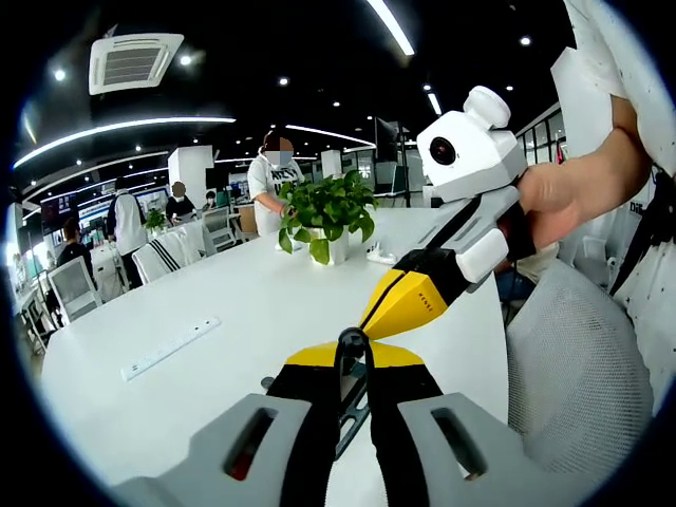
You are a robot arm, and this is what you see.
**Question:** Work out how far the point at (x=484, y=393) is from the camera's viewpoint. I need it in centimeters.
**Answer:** Depth: 21.5 cm.

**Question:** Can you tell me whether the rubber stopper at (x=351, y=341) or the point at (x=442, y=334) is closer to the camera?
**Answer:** It's the rubber stopper at (x=351, y=341).

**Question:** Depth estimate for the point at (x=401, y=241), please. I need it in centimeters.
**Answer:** Somewhere near 89.2 cm.

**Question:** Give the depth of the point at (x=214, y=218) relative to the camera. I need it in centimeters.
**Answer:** The camera is 269.3 cm from the point at (x=214, y=218).

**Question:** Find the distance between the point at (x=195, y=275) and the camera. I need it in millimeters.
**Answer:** Maybe 738 mm.

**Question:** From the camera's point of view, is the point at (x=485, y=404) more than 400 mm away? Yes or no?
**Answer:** no

